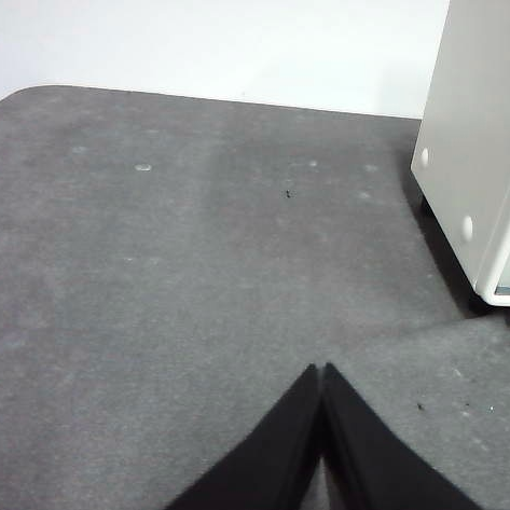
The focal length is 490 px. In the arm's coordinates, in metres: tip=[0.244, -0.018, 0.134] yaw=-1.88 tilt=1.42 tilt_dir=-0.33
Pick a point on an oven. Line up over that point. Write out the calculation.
Oven: at (508, 139)
Where the gripper would land: below the image
Gap right in the image ~ 0.104 m
Gap up in the image ~ 0.183 m
Image right, in the arm's axes = (cos(yaw), sin(yaw)) = (cos(-1.88), sin(-1.88)) = (-0.304, -0.953)
Image up, in the arm's axes = (-sin(yaw), cos(yaw)) = (0.953, -0.304)
Move = gap right * image right + gap up * image up = 0.104 * (-0.304, -0.953) + 0.183 * (0.953, -0.304) = (0.143, -0.155) m
Target = tip + move = (0.244, -0.018) + (0.143, -0.155) = (0.387, -0.173) m
Distance to move = sqrt(0.143**2 + (-0.155)**2) = 0.211 m
Lined up before the move (within 0.02 m)? 0.211 >= 0.02, so no
